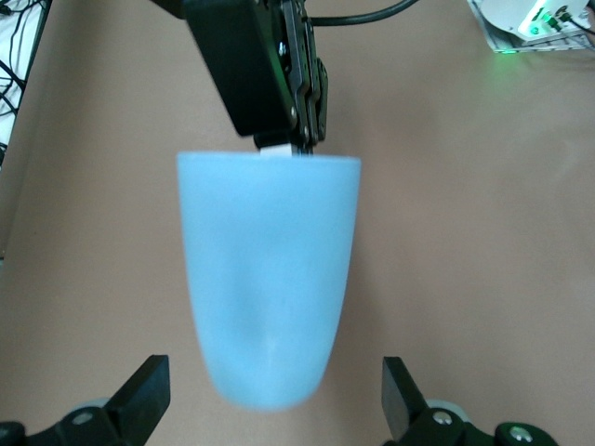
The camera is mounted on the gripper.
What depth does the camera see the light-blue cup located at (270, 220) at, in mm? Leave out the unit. 191
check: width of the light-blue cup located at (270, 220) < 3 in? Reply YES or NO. NO.
